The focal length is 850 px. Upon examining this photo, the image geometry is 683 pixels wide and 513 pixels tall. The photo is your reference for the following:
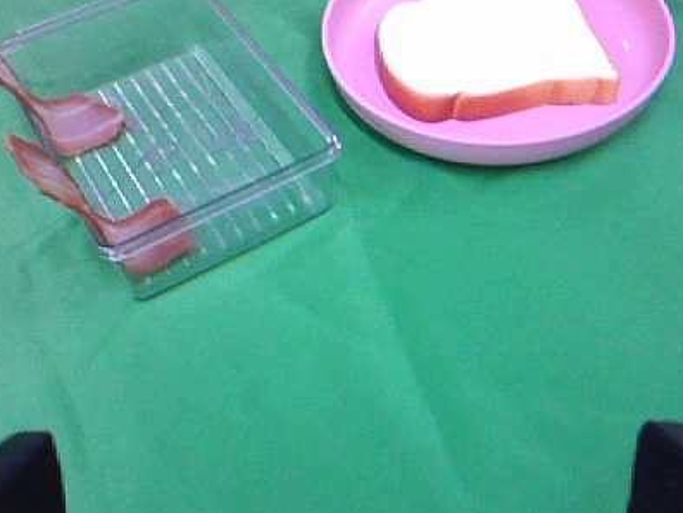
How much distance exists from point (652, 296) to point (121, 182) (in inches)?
11.73

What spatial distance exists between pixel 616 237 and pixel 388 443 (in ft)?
0.554

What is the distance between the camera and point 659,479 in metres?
0.110

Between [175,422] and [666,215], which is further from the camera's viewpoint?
[666,215]

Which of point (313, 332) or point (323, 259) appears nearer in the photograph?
point (313, 332)

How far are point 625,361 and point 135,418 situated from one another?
233mm

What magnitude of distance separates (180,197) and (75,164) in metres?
0.073

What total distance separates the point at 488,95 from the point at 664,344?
172 mm

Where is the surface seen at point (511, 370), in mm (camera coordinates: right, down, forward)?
(81, 54, 405)

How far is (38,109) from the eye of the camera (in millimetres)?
519

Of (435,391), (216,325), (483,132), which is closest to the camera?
(435,391)

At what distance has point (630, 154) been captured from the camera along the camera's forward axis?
486 mm

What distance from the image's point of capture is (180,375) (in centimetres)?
41.4

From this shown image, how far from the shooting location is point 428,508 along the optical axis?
0.366m

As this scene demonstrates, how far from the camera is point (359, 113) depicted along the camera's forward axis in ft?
1.619

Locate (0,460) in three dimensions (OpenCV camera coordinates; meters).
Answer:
(-0.042, 0.025, 0.105)

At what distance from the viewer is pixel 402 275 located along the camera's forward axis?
1.454 ft

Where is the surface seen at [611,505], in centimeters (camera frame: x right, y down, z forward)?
(11.6, 10.6, 36.6)

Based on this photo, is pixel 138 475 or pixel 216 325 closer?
pixel 138 475

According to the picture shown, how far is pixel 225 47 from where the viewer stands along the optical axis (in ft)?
1.729

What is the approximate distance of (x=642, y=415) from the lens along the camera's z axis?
38.8 centimetres

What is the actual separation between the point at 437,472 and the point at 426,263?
0.116 m

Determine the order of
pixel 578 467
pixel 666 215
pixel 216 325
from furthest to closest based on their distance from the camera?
pixel 666 215
pixel 216 325
pixel 578 467
